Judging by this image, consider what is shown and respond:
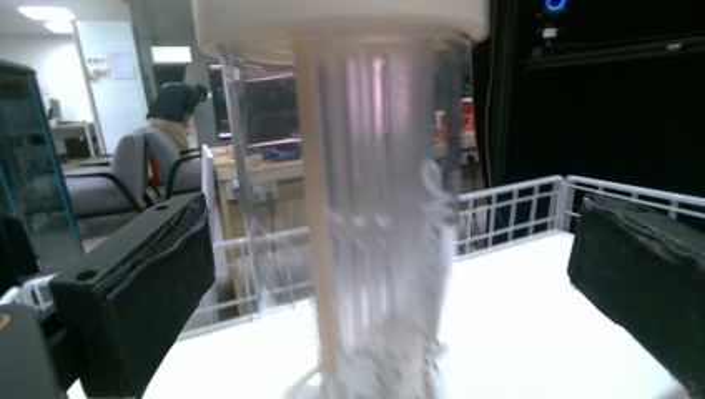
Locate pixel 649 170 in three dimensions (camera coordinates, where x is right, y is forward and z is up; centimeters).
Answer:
(89.8, 108.3, 8.9)

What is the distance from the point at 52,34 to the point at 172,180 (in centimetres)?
268.2

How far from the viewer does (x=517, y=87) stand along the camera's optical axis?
1374mm

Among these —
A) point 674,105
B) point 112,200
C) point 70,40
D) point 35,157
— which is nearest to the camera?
point 674,105

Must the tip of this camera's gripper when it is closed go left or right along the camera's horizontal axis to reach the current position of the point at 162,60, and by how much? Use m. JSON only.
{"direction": "left", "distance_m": 2.174}

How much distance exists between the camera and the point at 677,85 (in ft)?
3.193

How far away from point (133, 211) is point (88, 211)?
29.8 cm

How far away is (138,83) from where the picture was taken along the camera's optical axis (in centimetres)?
405.4

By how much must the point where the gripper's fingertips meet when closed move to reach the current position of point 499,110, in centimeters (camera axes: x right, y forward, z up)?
(57.0, 131.0, 35.5)

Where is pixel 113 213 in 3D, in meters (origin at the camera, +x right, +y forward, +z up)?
(-1.889, 2.835, -0.109)

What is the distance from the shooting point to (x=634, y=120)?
42.82 inches

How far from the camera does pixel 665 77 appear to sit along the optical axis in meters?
0.991

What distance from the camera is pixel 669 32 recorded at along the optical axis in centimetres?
97.4

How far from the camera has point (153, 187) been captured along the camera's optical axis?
3010 mm

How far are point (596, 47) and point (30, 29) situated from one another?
5192mm

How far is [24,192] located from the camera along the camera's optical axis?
3.837ft

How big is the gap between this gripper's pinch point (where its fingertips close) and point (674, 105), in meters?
1.270

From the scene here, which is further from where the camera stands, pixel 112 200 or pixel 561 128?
pixel 112 200

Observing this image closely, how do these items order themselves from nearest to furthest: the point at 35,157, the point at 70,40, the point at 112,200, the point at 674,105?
the point at 674,105 < the point at 35,157 < the point at 112,200 < the point at 70,40

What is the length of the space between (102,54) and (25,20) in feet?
2.590

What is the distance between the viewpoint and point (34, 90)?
1.374 m

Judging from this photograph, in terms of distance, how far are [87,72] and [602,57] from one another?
4745mm

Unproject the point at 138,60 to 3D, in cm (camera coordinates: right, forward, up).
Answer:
(-239.6, 401.2, 156.0)

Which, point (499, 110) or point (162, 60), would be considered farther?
point (162, 60)

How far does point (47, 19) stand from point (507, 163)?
4926mm

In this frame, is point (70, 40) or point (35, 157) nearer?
point (35, 157)
